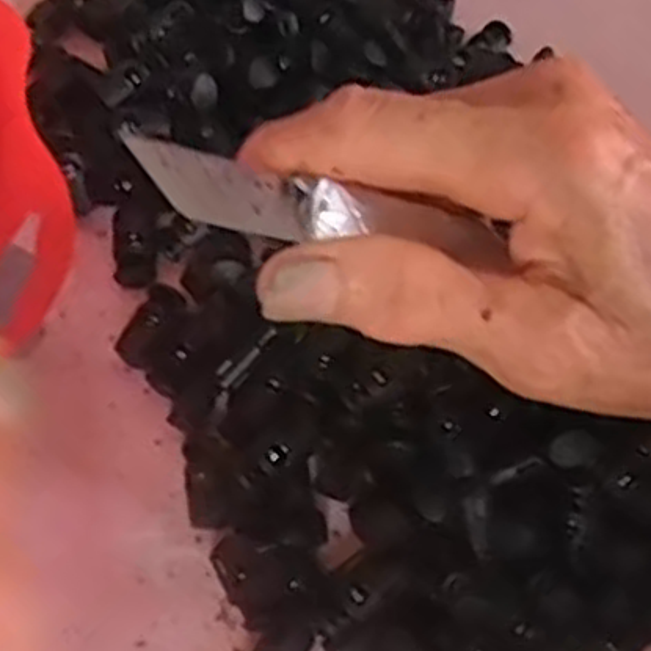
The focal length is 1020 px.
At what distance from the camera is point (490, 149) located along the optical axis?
20.6cm

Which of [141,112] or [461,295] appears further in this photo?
[141,112]

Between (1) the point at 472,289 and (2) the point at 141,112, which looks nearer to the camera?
(1) the point at 472,289

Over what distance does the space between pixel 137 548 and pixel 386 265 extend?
0.471ft

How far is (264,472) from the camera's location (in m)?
0.297

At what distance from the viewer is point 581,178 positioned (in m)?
0.202

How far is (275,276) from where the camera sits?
211mm

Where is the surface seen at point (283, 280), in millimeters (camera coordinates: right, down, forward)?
(-8, -9, 211)

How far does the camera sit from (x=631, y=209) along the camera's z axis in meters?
0.206

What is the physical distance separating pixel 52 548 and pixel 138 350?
0.066 meters

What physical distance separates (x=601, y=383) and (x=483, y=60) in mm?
198

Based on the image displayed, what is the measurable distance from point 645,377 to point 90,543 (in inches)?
6.97

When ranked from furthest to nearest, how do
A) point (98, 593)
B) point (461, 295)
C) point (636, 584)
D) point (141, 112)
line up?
point (141, 112) → point (98, 593) → point (636, 584) → point (461, 295)

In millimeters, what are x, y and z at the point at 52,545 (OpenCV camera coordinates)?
(-81, 66, 310)

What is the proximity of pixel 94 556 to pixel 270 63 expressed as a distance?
0.564 feet

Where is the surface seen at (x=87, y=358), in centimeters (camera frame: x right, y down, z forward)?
(-7.6, 1.1, 33.8)

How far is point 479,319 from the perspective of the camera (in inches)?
8.23

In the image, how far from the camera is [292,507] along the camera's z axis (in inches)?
11.75

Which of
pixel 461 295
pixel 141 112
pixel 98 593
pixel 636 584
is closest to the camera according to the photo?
pixel 461 295

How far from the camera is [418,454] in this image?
289mm

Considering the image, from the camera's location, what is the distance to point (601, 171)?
203 millimetres

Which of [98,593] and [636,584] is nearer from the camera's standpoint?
[636,584]
